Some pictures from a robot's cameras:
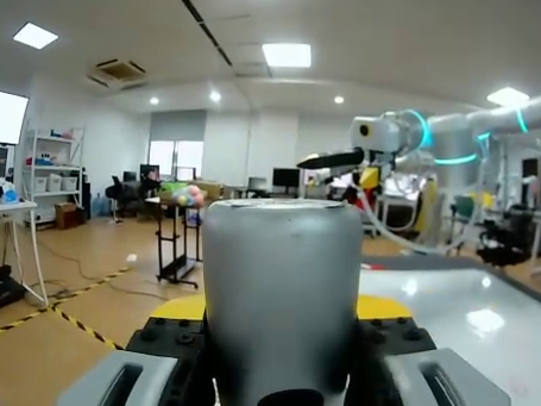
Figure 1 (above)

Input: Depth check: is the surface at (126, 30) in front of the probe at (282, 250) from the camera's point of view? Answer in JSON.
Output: {"value": false}
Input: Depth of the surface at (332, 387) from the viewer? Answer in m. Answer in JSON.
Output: {"value_m": 0.071}
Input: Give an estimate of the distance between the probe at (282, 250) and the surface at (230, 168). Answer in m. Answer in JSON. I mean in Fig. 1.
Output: {"value_m": 5.044}
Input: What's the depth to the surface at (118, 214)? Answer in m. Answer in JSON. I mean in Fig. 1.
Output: {"value_m": 4.510}
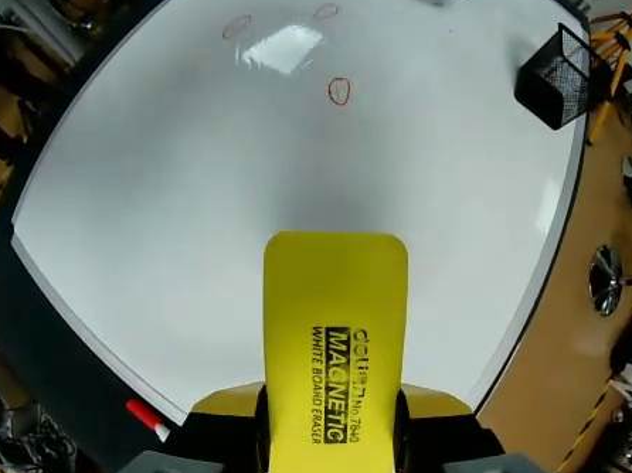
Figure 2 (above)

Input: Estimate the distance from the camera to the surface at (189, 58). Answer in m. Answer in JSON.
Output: {"value_m": 0.271}
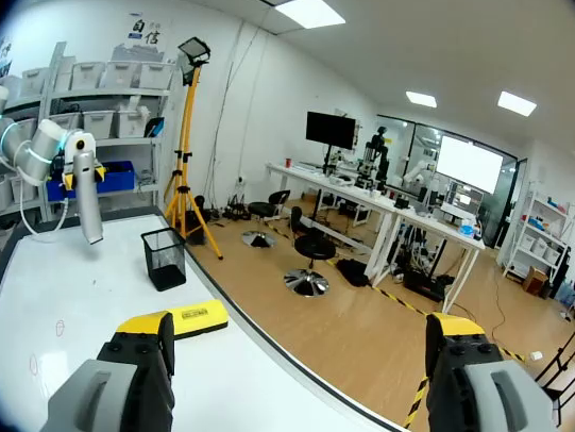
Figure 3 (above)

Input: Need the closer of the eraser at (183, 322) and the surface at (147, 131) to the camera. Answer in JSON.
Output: {"value": "eraser at (183, 322)"}
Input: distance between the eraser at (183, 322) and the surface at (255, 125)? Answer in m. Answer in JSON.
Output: {"value_m": 2.983}
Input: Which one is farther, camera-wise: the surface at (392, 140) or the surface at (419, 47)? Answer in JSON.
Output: {"value": "surface at (392, 140)"}
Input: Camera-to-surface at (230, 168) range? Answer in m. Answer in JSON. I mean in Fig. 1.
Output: {"value_m": 4.994}
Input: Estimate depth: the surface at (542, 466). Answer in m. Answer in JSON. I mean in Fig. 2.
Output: {"value_m": 0.213}
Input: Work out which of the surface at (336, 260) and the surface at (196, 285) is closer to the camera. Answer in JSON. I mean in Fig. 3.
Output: {"value": "surface at (196, 285)"}
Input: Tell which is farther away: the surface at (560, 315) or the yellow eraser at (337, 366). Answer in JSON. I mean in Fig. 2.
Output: {"value": "surface at (560, 315)"}
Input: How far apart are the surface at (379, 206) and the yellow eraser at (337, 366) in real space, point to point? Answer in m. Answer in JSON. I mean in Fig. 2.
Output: {"value_m": 0.181}
